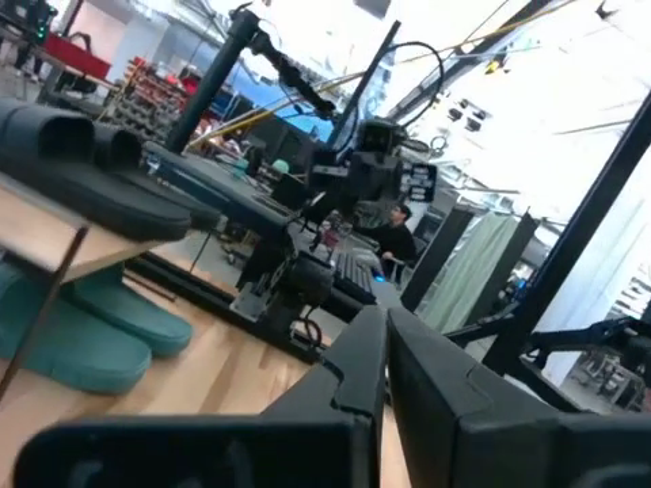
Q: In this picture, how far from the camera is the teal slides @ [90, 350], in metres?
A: 0.418m.
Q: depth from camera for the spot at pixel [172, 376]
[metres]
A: 0.494m.
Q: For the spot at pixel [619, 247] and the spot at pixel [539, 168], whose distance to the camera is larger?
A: The spot at pixel [539, 168].
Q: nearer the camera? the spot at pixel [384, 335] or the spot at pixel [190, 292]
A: The spot at pixel [384, 335].
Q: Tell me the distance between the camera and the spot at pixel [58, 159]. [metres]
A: 0.400m.
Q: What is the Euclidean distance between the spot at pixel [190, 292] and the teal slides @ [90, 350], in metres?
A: 0.300m.
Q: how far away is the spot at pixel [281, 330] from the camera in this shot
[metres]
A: 0.720m.
